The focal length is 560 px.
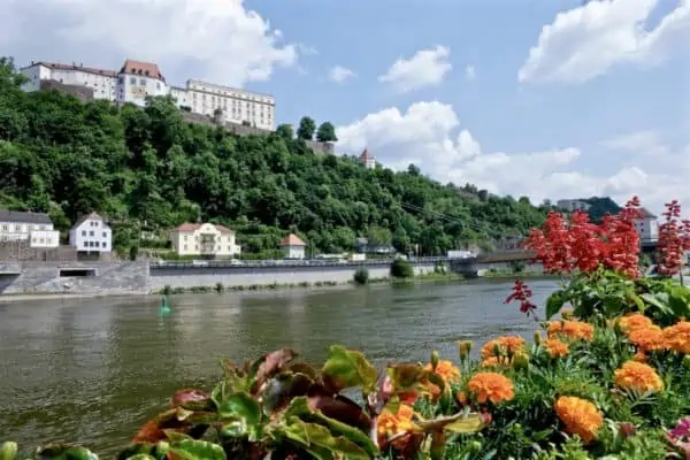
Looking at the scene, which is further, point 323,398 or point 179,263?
point 179,263

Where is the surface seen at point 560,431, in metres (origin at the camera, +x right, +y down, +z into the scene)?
(0.83, 0.78, 2.17)

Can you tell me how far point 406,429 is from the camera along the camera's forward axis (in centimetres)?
172

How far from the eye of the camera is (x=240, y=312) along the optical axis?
31953mm

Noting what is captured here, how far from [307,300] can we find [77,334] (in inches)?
783

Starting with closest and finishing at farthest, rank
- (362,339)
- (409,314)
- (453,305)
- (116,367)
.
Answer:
(116,367) → (362,339) → (409,314) → (453,305)

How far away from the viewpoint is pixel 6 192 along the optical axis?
65.6 metres

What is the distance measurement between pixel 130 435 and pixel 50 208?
208 ft

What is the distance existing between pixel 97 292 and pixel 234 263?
1404 cm

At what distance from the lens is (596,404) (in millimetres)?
2291

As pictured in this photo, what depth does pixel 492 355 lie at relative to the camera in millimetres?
3020

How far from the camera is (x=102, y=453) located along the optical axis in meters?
7.86

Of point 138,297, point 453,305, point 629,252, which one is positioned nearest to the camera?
point 629,252

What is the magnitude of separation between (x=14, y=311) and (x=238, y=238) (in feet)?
131

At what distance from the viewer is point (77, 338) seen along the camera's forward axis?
2145 cm

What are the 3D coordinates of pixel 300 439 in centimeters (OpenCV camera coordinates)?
(-11, 53, 141)

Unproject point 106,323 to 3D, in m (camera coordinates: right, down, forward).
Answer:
(-11.40, 4.48, 26.73)

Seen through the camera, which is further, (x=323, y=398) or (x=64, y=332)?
(x=64, y=332)

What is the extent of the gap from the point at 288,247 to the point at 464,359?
71895 mm

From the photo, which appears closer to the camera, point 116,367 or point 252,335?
point 116,367

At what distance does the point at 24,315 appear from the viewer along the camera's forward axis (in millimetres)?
31328

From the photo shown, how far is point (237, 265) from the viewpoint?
57281mm

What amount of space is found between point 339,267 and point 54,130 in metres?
44.3
